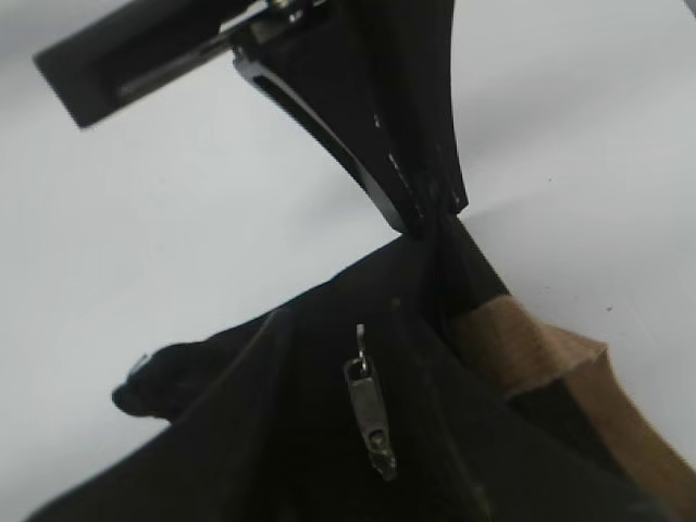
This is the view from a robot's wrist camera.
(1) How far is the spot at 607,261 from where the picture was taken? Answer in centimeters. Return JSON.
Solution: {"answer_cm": 33.3}
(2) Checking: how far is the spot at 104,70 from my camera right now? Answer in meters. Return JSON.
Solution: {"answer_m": 0.140}
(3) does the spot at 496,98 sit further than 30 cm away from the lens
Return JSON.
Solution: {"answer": true}
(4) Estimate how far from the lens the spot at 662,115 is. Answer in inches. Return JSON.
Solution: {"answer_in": 13.5}
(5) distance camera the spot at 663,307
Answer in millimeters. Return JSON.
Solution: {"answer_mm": 325}
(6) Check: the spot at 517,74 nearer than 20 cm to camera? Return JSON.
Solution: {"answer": false}
